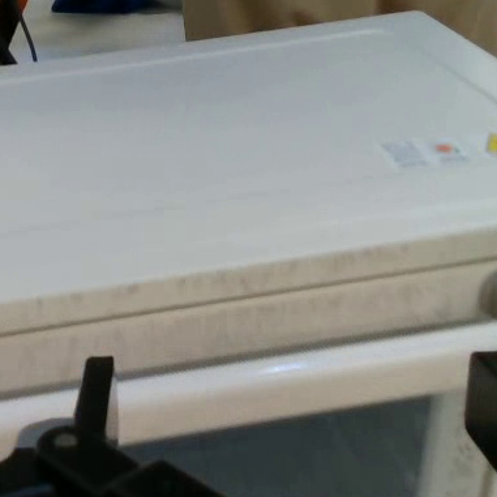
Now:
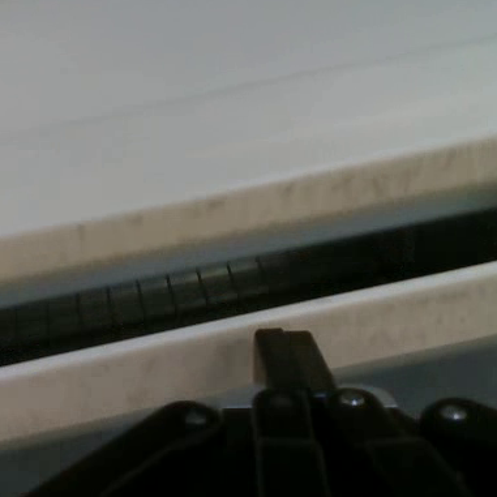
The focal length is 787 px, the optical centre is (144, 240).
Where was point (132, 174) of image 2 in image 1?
[78, 266]
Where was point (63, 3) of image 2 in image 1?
[41, 136]
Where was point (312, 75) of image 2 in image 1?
[211, 203]
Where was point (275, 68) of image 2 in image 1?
[187, 197]
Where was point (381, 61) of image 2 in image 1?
[260, 197]
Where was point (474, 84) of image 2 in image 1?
[317, 217]
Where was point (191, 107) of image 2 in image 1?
[124, 221]
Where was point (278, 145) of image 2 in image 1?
[179, 251]
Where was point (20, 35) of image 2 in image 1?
[7, 160]
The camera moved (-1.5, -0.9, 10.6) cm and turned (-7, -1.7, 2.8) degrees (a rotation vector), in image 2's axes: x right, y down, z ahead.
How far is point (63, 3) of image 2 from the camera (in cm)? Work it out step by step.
In image 1: (41, 136)
Lens distortion: small
Without the rotation = (41, 136) rotated by (7, 1.7, -2.8) degrees = (55, 41)
Parallax in y = 41 - 3 = 38 px
Pixels from centre = 41 - 240 = -199 px
Depth = (focal length * move down - pixels from centre * move ahead) / parallax = (787 * (-0.9) - (-199) * 10.6) / 38 = (-708.3 - (-2109.4)) / 38 = 1401.1 / 38 = 36.9 cm
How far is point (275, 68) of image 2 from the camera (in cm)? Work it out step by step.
In image 1: (187, 197)
Lens distortion: small
Without the rotation = (187, 197) rotated by (7, 1.7, -2.8) degrees = (207, 97)
Parallax in x = 207 - 275 = -68 px
Pixels from centre = 207 - 144 = 63 px
Depth = (focal length * move right - pixels from centre * move ahead) / parallax = (787 * (-1.5) - 63 * 10.6) / (-68) = (-1180.5 - 667.8) / (-68) = -1848.3 / (-68) = 27.2 cm
